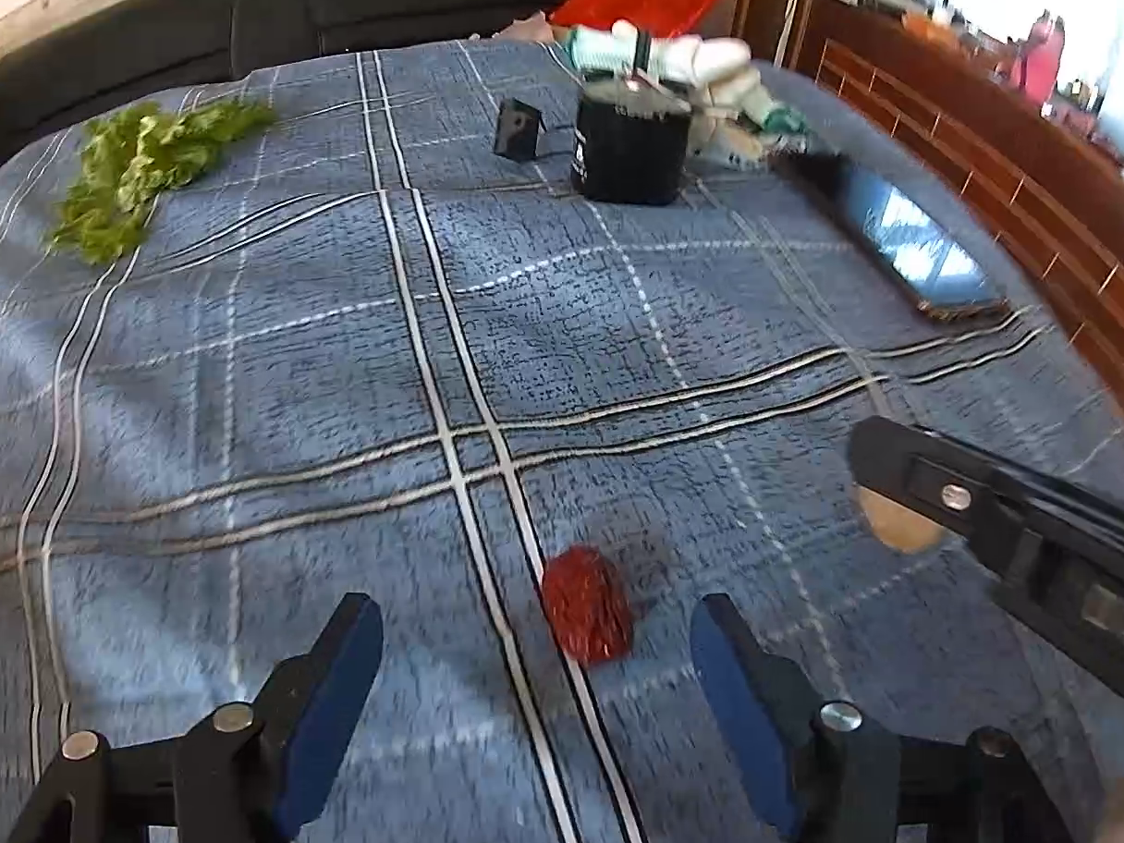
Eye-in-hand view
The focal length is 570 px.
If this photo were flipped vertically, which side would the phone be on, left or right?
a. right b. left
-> a. right
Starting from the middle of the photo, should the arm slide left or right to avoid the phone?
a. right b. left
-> b. left
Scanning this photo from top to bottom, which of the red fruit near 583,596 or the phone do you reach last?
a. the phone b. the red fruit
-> b. the red fruit
